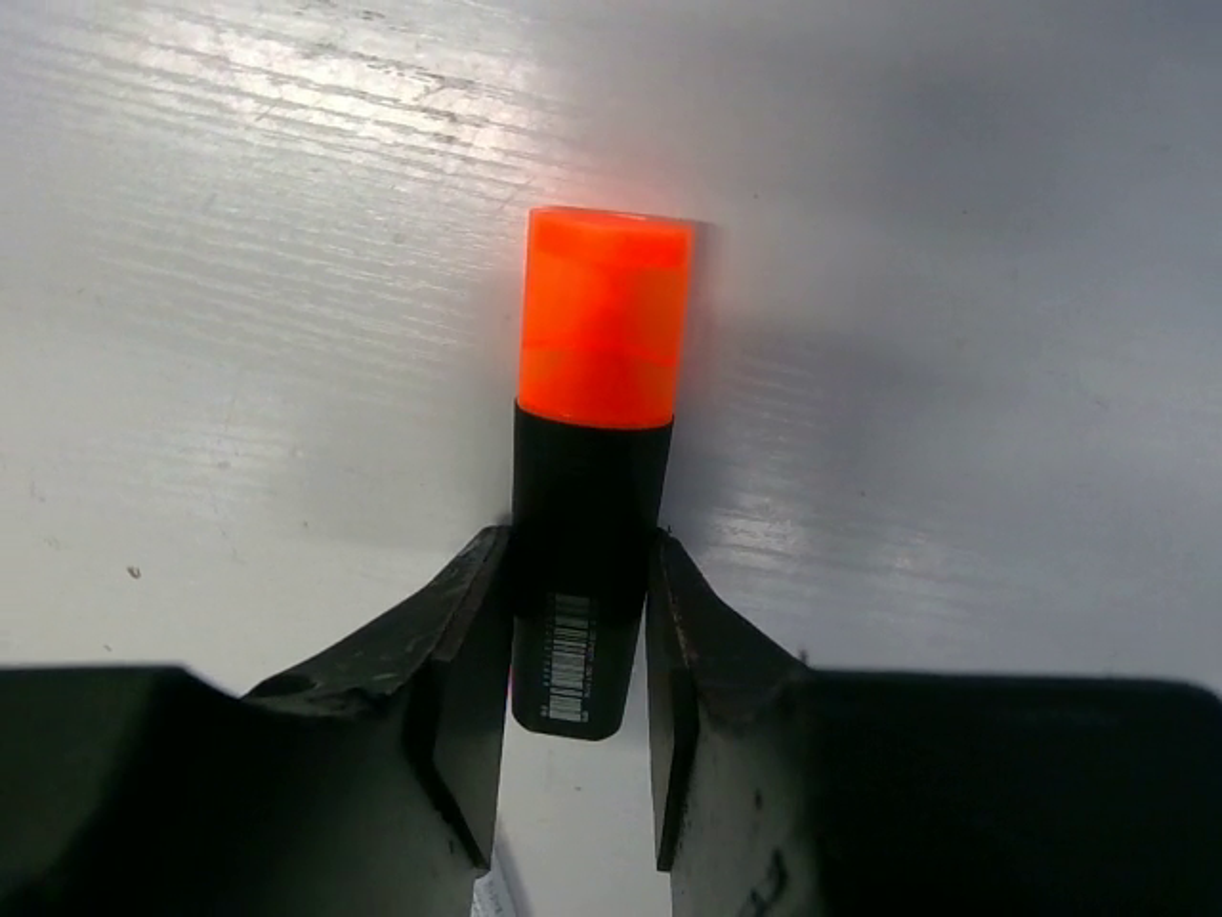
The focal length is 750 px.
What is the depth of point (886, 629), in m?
0.157
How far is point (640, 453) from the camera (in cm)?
12.8
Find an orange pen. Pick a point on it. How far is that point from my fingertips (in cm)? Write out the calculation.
Where the fingertips would meet: pixel (580, 549), depth ~ 14.9 cm
Orange pen: pixel (608, 276), depth ~ 11.4 cm
Forward = object depth - fingertip depth = 11.4 - 14.9 = -3.5 cm
Right of the fingertips ~ 0.6 cm
Down from the fingertips ~ -4.5 cm
Total distance = sqrt(forward**2 + right**2 + down**2) = sqrt((-3.5)**2 + 0.6**2 + (-4.5)**2) = 5.7 cm
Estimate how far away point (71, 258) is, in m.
0.129
